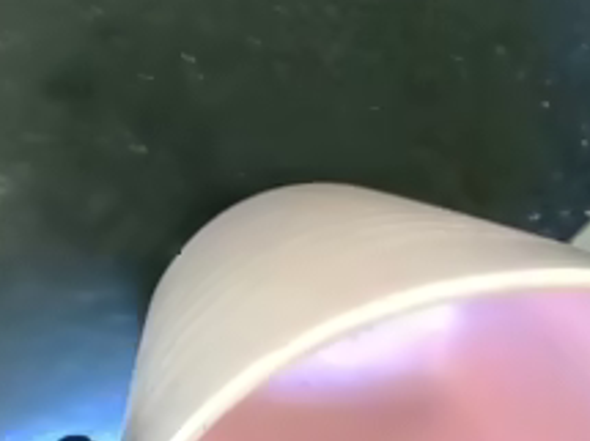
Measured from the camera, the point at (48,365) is 17.5 centimeters away.
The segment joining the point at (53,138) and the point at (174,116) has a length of 2.5 centimeters.
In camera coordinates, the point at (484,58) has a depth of 19.8 centimeters.
